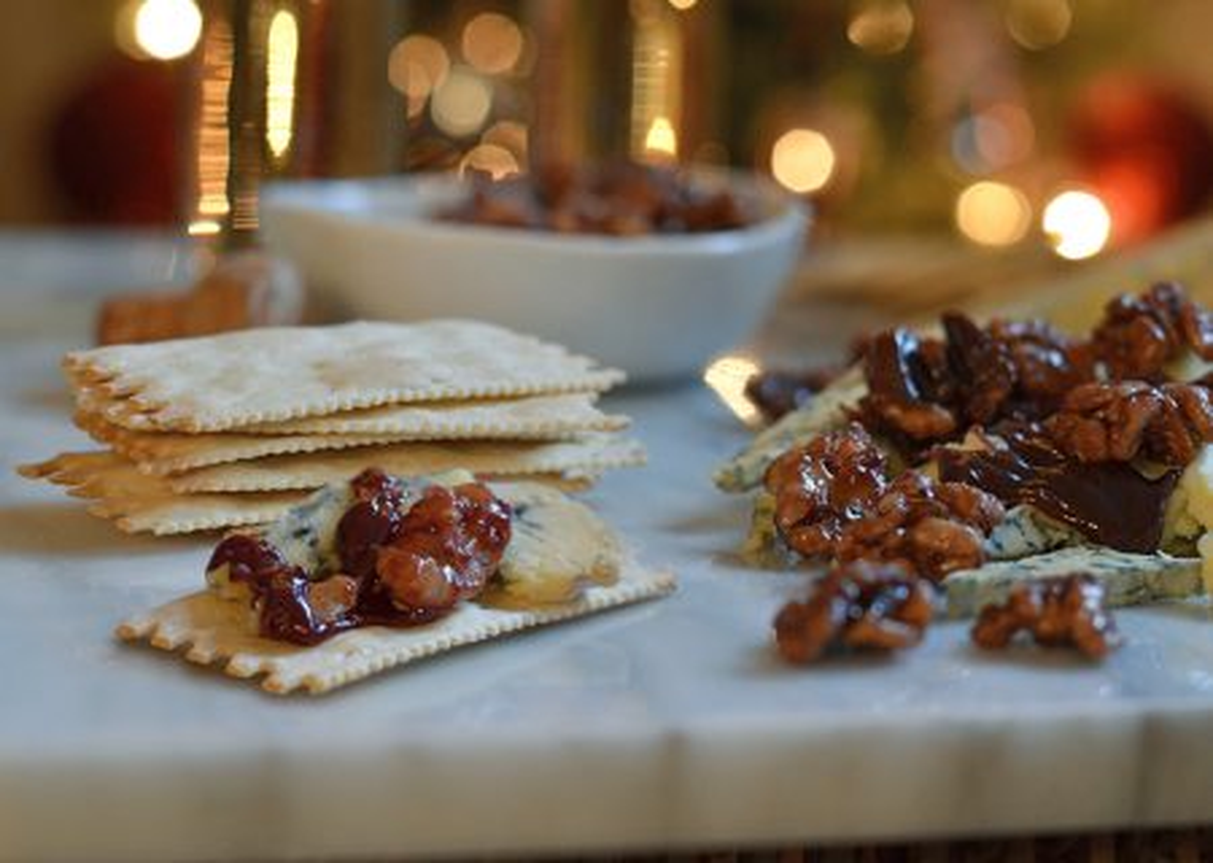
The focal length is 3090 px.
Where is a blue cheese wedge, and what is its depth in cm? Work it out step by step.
Pixel: (1076, 559)
Endpoints: (944, 583), (1198, 570)
Span in the image = sqrt((1198 - 944)**2 + (583 - 570)**2) = 254 px
True span ~ 3.2 cm
Distance = focal length * true span / span in the image = 3090 * 3.2 / 254 = 38.9 cm
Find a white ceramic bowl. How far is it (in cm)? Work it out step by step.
Pixel: (537, 271)
Endpoints: (268, 238), (774, 292)
Span in the image = sqrt((774 - 268)**2 + (292 - 238)**2) = 509 px
True span ~ 8.6 cm
Distance = focal length * true span / span in the image = 3090 * 8.6 / 509 = 52.2 cm
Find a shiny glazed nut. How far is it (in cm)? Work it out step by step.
Pixel: (923, 527)
Endpoints: (839, 540), (1004, 513)
Span in the image = sqrt((1004 - 839)**2 + (540 - 513)**2) = 167 px
True span ~ 2.1 cm
Distance = focal length * true span / span in the image = 3090 * 2.1 / 167 = 38.9 cm
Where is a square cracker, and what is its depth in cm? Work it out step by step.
Pixel: (176, 508)
Endpoints: (20, 470), (580, 486)
Span in the image = sqrt((580 - 20)**2 + (486 - 470)**2) = 560 px
True span ~ 7.5 cm
Distance = focal length * true span / span in the image = 3090 * 7.5 / 560 = 41.4 cm
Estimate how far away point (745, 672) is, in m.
0.36
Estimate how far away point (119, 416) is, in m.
0.42
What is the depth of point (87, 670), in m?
0.36
